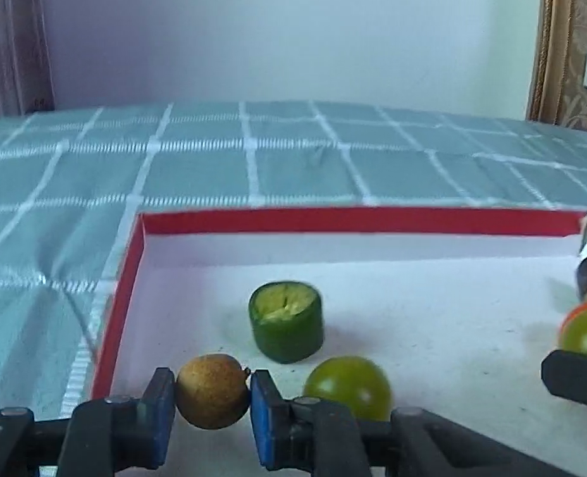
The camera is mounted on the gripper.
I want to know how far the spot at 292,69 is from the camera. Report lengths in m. roughly 1.072 m
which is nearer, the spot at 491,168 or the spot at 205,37 the spot at 491,168
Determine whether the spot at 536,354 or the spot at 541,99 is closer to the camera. the spot at 536,354
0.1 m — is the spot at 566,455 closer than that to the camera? nope
